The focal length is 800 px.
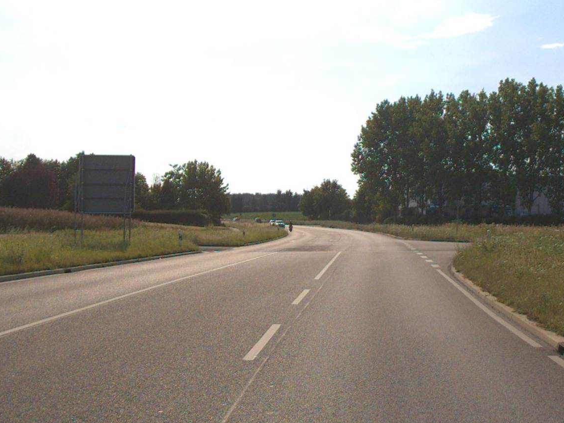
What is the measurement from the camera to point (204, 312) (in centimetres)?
1336

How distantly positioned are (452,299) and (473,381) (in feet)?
26.9

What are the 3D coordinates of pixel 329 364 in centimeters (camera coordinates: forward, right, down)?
(856, 51, 157)

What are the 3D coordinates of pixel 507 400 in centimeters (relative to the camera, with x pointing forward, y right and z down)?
(681, 196, 157)

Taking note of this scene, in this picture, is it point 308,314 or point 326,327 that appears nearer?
point 326,327

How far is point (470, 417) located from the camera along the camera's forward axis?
630cm

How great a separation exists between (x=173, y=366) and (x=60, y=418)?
2.34m

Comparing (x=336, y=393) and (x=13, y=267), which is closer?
(x=336, y=393)

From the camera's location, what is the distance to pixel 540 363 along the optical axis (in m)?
8.59

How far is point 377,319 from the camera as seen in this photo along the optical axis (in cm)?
1251

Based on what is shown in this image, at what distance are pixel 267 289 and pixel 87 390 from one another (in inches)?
422

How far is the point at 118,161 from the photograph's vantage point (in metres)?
37.4

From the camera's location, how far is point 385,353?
9.23 metres

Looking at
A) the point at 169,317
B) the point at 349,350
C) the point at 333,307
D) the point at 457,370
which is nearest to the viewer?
the point at 457,370

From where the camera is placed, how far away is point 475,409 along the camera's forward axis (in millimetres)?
6607

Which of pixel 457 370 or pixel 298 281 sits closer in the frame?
pixel 457 370

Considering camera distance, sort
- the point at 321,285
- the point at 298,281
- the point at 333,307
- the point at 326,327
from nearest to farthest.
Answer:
the point at 326,327
the point at 333,307
the point at 321,285
the point at 298,281

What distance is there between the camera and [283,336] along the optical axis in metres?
10.8

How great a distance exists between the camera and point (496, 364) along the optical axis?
8.61m

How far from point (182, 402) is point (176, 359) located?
2254 millimetres

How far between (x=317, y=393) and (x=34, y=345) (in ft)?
14.0

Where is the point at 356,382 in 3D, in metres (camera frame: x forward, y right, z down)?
(7.62, 0.72, 1.56)

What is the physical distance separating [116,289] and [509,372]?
11432 mm
